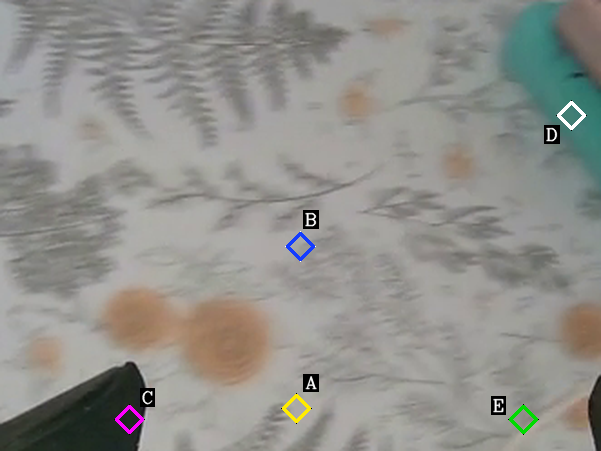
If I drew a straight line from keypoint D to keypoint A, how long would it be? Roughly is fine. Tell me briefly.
8 inches or so.
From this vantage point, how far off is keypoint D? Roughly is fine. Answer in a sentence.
The camera is 13 inches from keypoint D.
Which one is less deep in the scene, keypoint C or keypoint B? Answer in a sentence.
Keypoint C is closer.
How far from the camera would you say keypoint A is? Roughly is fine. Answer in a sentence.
That's 13 inches.
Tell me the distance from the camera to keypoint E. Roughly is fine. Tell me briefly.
13 inches from the camera.
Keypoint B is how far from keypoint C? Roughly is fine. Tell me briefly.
~8 inches
